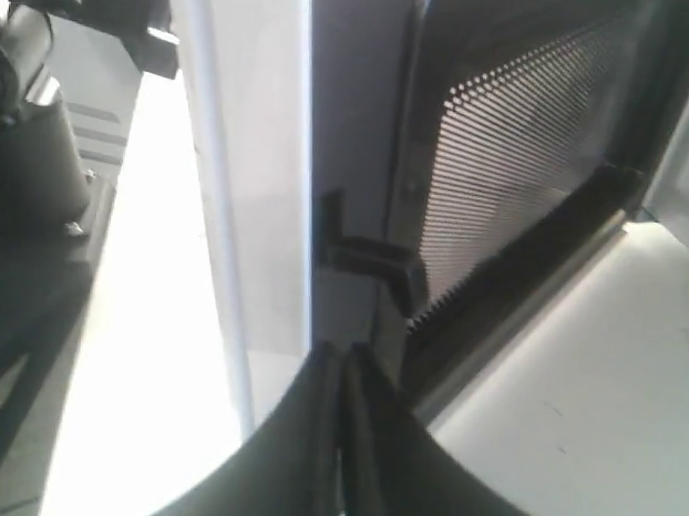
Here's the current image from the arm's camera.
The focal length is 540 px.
Guess how far the point at (126, 458) is from the lens.
[a] 945 mm
[b] 270 mm
[c] 144 mm
[d] 505 mm
Answer: b
How far does the point at (183, 458) lie from the point of view of this shot?
[a] 270 mm
[b] 590 mm
Answer: a
Say how far the point at (126, 458) is from the point at (183, 458).
[a] 27 mm
[b] 58 mm
Answer: a
